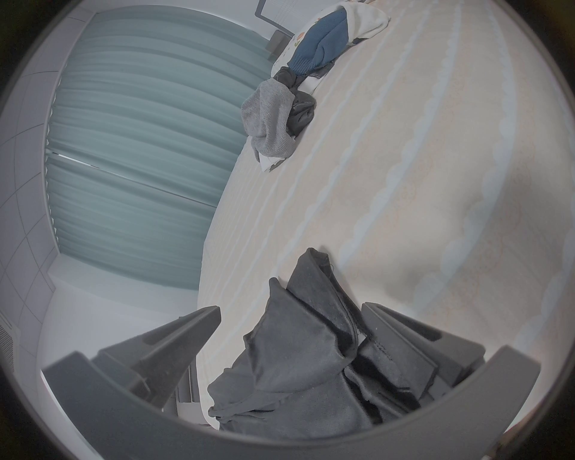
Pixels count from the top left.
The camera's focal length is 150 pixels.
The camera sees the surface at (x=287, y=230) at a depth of 241 millimetres.
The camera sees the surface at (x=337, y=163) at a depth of 186 millimetres.
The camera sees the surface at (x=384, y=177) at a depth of 129 millimetres.
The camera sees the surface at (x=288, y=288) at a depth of 186 millimetres.
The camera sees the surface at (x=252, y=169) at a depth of 571 millimetres.
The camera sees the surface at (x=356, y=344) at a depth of 101 millimetres.
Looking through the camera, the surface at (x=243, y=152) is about 991 millimetres away.
